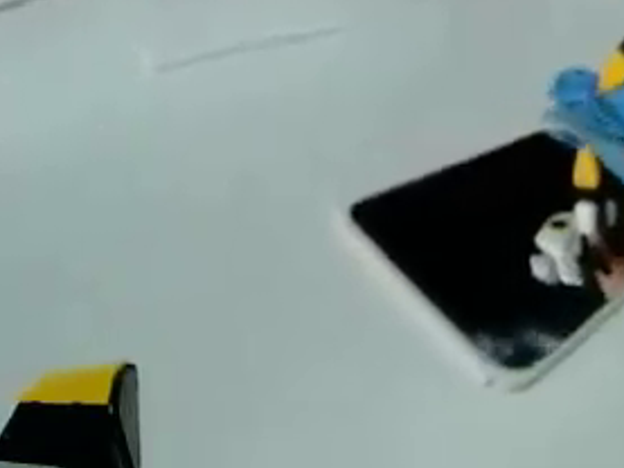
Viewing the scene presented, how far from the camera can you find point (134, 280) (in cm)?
29.0

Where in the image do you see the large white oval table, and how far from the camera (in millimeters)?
(145, 194), 353 millimeters

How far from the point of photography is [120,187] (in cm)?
36.0

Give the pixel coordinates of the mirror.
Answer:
(516,253)

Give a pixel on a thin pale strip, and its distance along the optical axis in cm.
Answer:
(257, 43), 58.1 cm

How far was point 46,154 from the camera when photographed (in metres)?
0.401

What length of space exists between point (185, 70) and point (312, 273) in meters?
0.344

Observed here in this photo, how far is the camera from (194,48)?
0.574 meters

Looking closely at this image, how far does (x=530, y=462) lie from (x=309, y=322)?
13.8 centimetres

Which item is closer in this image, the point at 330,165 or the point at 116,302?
the point at 116,302

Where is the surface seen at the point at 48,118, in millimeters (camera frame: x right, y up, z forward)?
(-291, 111, 454)

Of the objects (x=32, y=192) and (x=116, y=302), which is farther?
(x=32, y=192)

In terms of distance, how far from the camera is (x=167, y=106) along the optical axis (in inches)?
17.97

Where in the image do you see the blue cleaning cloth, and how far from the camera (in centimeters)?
(613,109), 36.8 centimeters

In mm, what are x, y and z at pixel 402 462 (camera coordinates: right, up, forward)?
(37, -107, 201)

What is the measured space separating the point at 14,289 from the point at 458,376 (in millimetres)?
284

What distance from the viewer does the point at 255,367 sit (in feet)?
0.801

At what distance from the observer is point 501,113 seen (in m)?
0.428

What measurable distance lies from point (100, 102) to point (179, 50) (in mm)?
150

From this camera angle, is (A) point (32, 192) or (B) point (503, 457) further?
(A) point (32, 192)

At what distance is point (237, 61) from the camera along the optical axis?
0.537 metres
